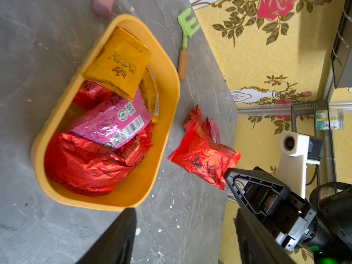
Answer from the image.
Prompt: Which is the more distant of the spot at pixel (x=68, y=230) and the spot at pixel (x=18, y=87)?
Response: spot at pixel (x=68, y=230)

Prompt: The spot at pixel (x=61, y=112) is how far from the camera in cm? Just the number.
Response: 16.3

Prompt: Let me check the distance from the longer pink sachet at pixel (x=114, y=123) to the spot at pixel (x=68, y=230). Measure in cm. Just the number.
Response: 15.4

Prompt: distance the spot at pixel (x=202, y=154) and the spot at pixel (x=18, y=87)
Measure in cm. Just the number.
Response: 22.0

